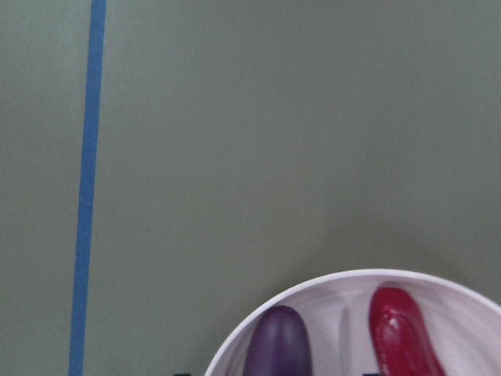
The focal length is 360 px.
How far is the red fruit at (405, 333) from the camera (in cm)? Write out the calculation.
Physical size ≈ 2.8 cm
Opposite edges: (373, 346), (424, 326)
Apparent size = √((424 - 373)² + (346 - 326)²) = 55 px
Depth = focal length × physical size / apparent size = 360 × 2.8 / 55 = 18.3 cm
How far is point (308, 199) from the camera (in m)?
0.22
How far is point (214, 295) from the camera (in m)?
0.23
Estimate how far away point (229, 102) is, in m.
0.22
